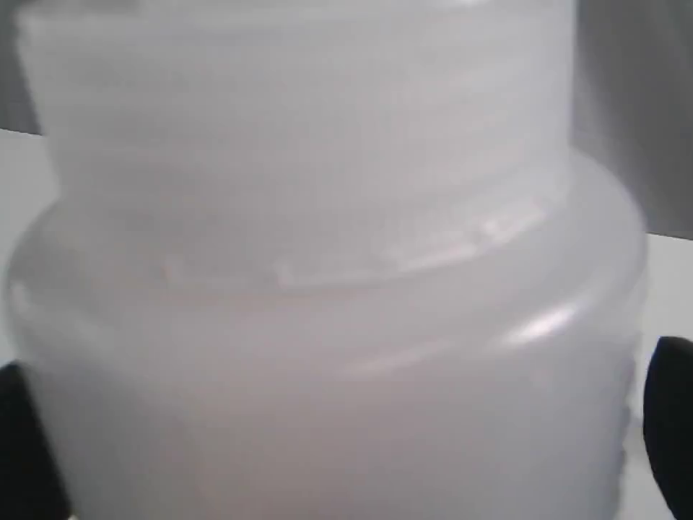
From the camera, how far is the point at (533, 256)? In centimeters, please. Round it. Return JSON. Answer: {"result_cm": 37}
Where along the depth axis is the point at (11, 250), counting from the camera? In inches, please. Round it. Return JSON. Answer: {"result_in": 16}
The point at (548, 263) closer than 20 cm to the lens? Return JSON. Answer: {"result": false}
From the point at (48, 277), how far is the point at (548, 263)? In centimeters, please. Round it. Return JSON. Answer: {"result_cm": 28}
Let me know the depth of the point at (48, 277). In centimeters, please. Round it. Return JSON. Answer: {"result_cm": 36}
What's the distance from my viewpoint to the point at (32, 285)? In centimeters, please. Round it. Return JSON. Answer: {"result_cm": 35}
